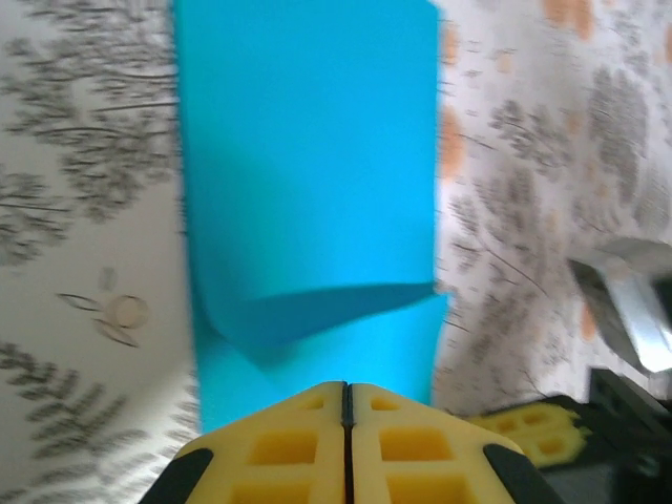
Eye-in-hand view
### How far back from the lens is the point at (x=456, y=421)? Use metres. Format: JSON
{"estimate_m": 0.071}

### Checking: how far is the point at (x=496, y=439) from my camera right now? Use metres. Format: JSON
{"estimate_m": 0.066}

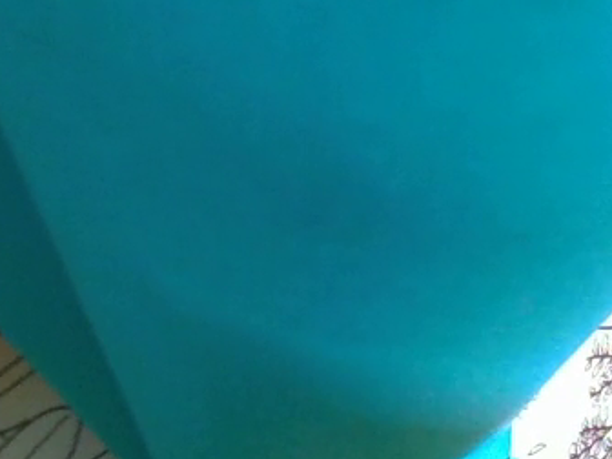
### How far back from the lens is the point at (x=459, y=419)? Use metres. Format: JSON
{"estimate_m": 0.093}

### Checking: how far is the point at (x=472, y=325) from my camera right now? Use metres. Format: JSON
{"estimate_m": 0.091}

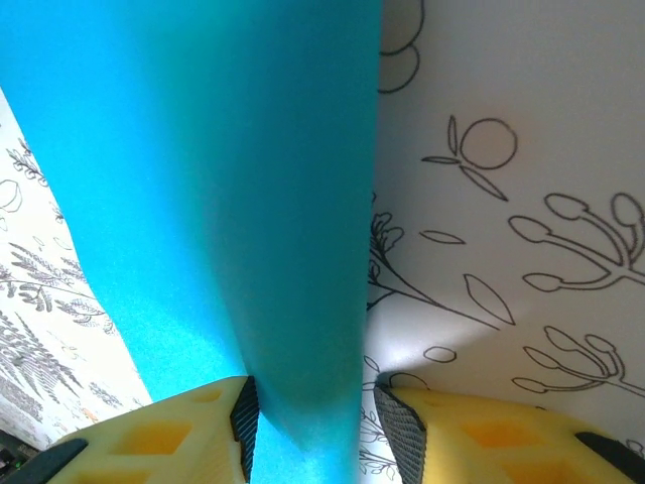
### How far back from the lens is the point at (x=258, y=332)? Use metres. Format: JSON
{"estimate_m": 0.084}

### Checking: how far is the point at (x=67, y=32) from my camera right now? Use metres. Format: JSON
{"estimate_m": 0.069}

